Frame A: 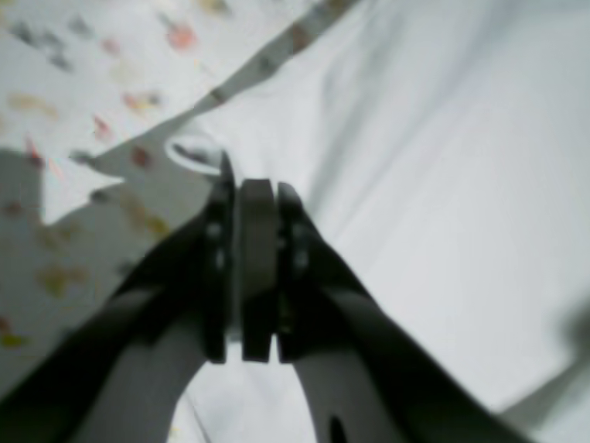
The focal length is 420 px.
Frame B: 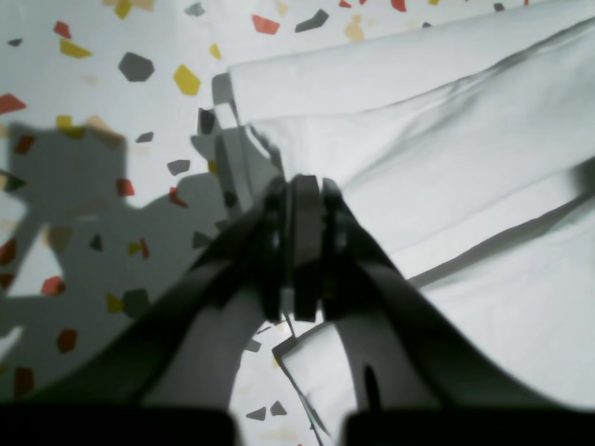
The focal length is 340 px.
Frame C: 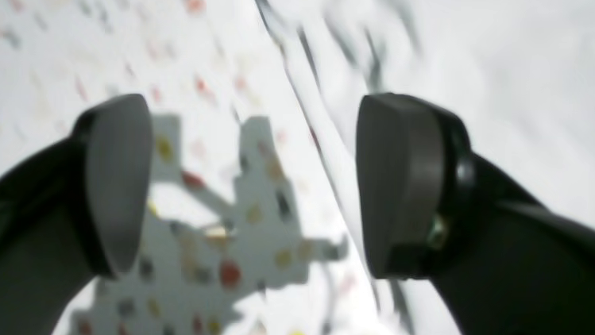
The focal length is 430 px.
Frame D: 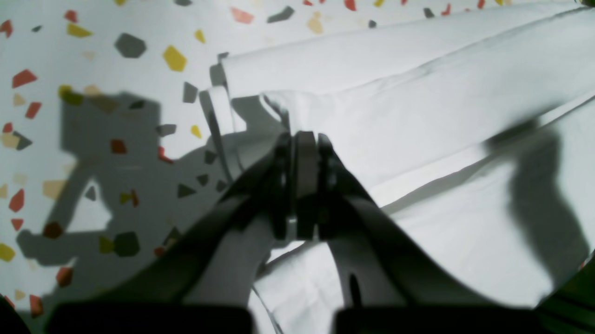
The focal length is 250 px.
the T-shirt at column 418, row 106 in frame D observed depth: 6.8 in
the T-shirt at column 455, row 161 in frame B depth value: 6.8 in
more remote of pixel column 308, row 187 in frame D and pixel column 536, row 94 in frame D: Pixel column 536, row 94 in frame D
